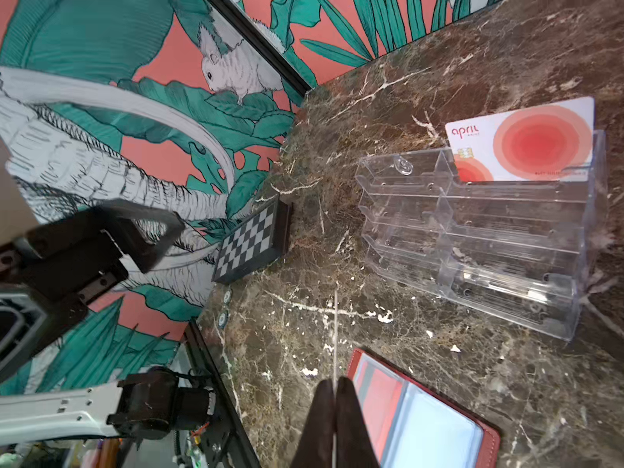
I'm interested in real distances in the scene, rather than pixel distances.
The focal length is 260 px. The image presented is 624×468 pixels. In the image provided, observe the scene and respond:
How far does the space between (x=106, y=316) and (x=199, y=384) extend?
0.310m

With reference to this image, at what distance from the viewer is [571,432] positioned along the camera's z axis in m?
0.163

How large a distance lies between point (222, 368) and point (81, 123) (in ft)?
1.849

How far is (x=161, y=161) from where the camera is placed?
0.682 metres

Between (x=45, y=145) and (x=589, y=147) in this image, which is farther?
(x=45, y=145)

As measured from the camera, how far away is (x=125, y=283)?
678 mm

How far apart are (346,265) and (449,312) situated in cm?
16.5

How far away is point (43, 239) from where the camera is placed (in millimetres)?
203

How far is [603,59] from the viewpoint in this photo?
0.239m

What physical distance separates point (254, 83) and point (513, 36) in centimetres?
63.5

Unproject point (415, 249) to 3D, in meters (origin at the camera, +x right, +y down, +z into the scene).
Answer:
(0.128, 0.019, 0.312)

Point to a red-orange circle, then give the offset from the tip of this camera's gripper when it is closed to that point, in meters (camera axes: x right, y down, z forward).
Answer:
[521, 141], offset (0.136, -0.112, 0.077)

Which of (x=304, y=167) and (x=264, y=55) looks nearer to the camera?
(x=304, y=167)

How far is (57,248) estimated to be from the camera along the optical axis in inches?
8.27

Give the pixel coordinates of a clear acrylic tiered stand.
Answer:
(487, 243)

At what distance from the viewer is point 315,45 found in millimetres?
671

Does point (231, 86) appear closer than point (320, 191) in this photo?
No

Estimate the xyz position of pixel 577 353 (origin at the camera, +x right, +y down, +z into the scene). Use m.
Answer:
(0.196, 0.083, 0.175)

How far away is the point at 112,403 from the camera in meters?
0.412
